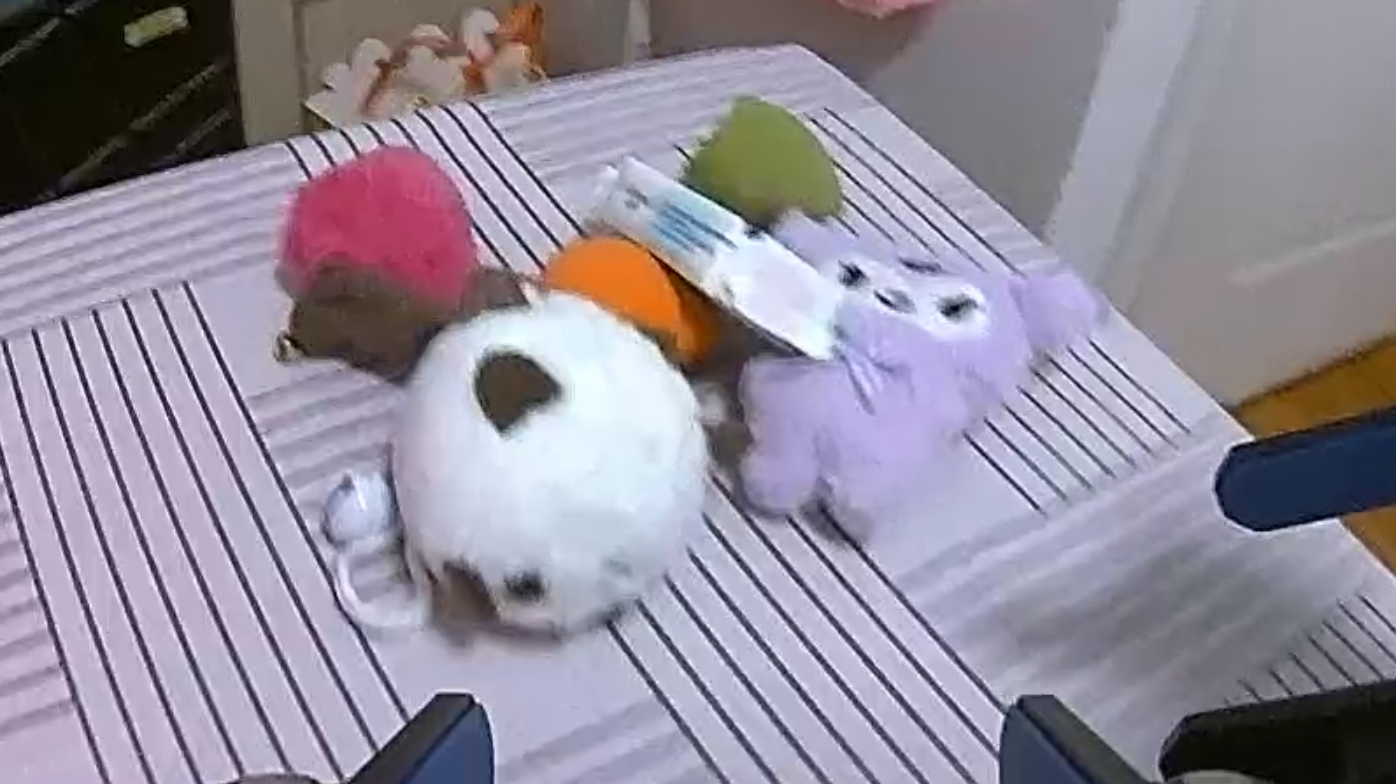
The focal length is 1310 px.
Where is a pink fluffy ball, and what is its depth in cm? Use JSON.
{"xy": [374, 230], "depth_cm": 35.1}
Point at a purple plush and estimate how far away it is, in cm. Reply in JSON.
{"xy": [897, 388], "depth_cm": 33.6}
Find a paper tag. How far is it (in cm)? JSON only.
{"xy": [721, 256], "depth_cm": 32.7}
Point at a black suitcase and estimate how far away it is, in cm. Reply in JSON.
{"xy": [20, 72], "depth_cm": 75.3}
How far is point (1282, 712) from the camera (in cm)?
17.2
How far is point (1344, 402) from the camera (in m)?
1.444
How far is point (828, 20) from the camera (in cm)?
106.3
